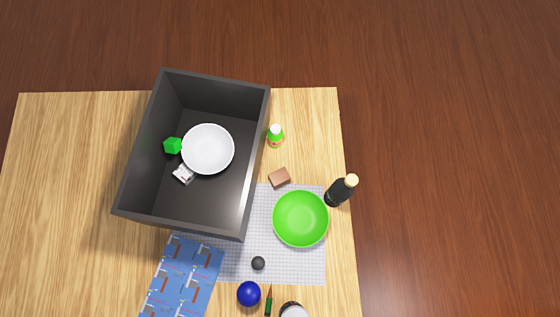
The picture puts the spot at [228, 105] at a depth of 98.6 cm.
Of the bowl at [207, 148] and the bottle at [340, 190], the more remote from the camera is the bowl.
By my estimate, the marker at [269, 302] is 87.8 cm from the camera.
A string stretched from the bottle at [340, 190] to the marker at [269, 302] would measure 36.6 cm.
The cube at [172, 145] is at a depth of 89.1 cm.
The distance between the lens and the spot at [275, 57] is 200.5 cm.
